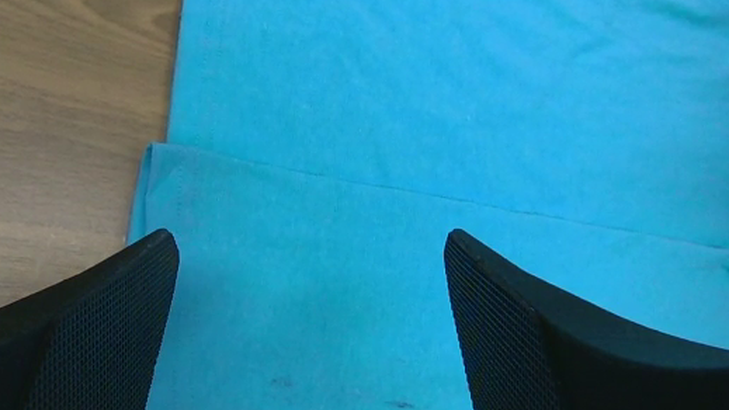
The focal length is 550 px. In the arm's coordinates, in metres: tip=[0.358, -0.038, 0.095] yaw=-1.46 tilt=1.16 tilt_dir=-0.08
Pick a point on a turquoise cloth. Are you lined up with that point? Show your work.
Turquoise cloth: at (434, 41)
Going straight down, the gripper lands at: (236, 264)
Error right in the picture: about 0.096 m
Error up in the picture: about 0.115 m
Picture right, in the arm's axes = (cos(yaw), sin(yaw)) = (cos(-1.46), sin(-1.46)) = (0.111, -0.994)
Picture up, in the arm's axes = (-sin(yaw), cos(yaw)) = (0.994, 0.111)
Move = error right * picture right + error up * picture up = 0.096 * (0.111, -0.994) + 0.115 * (0.994, 0.111) = (0.125, -0.083) m
New position = tip + move = (0.358, -0.038) + (0.125, -0.083) = (0.483, -0.121) m
Distance to move = sqrt(0.125^2 + (-0.083)^2) = 0.150 m
Lined up (within 0.02 m)? 0.150 >= 0.02, so no
